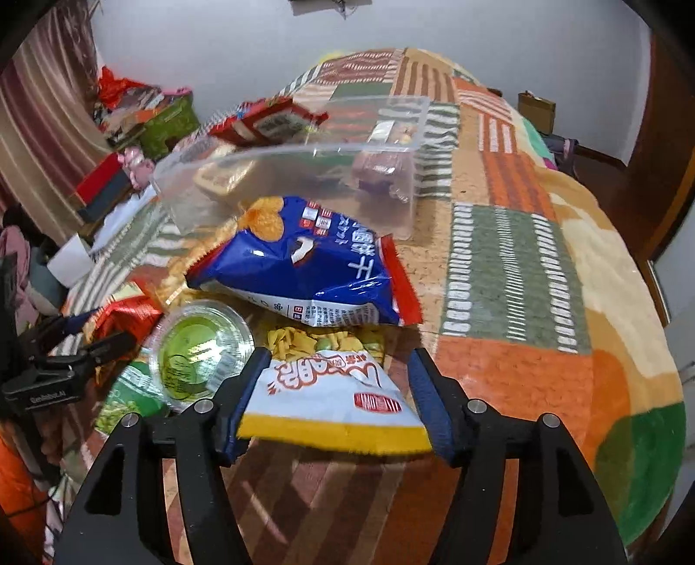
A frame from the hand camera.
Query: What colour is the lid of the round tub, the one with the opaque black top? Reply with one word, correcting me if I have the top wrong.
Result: Clear
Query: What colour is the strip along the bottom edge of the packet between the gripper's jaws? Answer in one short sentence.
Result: The strip along the bottom edge is yellow.
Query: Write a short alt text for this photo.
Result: A robot gripper holds a snack packet above a patterned cloth, with other snacks and a clear plastic bin nearby.
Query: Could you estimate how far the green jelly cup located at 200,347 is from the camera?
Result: 0.111 m
